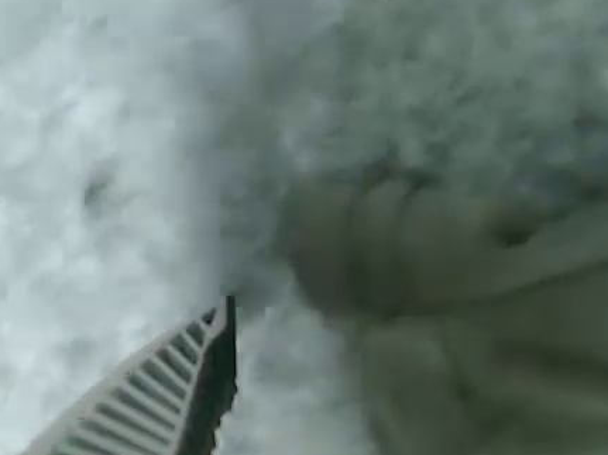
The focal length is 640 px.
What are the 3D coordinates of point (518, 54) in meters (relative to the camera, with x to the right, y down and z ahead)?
(0.035, -0.029, 0.106)

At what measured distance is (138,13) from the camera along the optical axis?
3.96 inches

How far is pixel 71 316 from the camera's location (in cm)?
12.8

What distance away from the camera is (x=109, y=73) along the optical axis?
4.14 inches

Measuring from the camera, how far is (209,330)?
115 mm

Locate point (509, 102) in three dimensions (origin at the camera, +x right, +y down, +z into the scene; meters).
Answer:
(0.035, -0.021, 0.110)

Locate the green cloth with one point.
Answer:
[401, 261]

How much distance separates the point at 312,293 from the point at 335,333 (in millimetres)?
10

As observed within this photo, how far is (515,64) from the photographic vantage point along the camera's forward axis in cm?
10.7

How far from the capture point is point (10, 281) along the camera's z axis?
0.124m

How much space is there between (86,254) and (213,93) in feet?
0.134

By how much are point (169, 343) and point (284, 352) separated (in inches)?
1.16

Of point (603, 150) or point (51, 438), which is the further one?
point (603, 150)

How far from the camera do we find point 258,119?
110 mm

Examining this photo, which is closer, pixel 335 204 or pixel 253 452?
pixel 335 204

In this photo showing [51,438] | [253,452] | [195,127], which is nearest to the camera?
[51,438]

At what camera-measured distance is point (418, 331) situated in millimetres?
125

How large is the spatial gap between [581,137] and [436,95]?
0.090 ft
